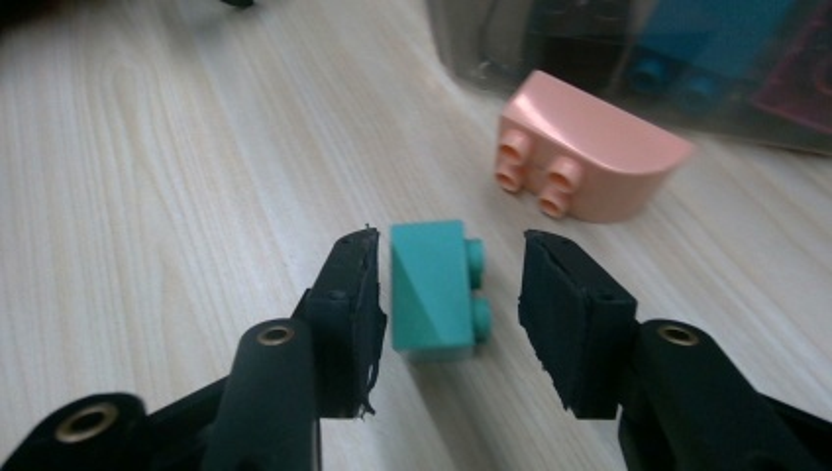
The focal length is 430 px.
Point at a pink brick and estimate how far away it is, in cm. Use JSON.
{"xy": [591, 150], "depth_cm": 11.3}
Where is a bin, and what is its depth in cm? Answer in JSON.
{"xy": [689, 59], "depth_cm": 12.7}
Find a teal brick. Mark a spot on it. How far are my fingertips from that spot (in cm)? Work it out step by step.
Where the fingertips would meet: at (448, 260), depth: about 11.2 cm
Teal brick: at (432, 289), depth: about 9.5 cm
Forward = object depth - fingertip depth = 9.5 - 11.2 = -1.7 cm
Right of the fingertips: about -0.5 cm
Down from the fingertips: about 0.6 cm
Total distance = sqrt(forward^2 + right^2 + down^2) = sqrt((-1.7)^2 + (-0.5)^2 + 0.6^2) = 1.9 cm
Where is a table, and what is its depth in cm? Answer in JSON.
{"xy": [179, 177], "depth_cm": 16.4}
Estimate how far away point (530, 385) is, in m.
0.121
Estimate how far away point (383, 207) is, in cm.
14.9
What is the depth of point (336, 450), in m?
0.120
